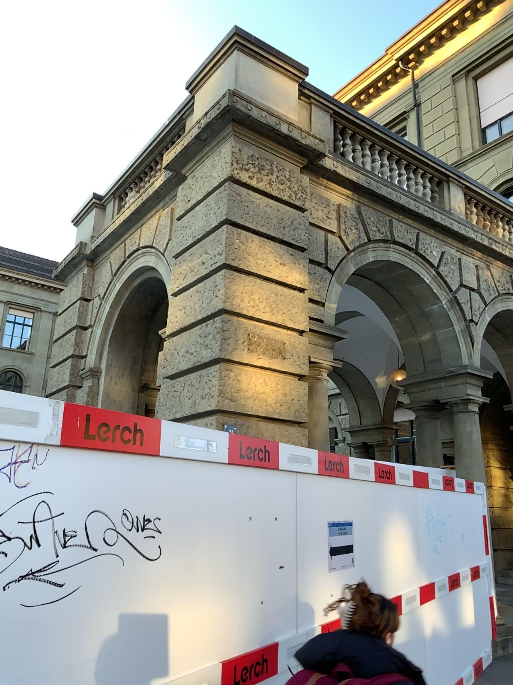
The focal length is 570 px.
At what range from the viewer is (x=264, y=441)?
10.2 feet

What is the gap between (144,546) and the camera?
220 cm

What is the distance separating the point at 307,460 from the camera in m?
3.47

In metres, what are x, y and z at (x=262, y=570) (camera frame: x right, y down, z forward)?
(0.03, 1.21, 2.93)

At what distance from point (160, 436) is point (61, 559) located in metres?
0.64

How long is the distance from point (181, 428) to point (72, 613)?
2.75 ft

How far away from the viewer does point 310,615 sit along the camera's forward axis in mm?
3268

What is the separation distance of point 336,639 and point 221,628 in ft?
2.90

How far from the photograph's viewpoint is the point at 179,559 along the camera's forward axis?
7.82 feet

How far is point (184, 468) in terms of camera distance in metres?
2.49

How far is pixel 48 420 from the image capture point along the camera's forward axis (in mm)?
1884

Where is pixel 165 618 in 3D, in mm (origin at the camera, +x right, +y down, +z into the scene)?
(-355, 1118, 2254)

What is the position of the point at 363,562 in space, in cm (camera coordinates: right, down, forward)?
(78, 164, 414)

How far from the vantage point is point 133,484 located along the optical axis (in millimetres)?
2217

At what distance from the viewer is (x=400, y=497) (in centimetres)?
481
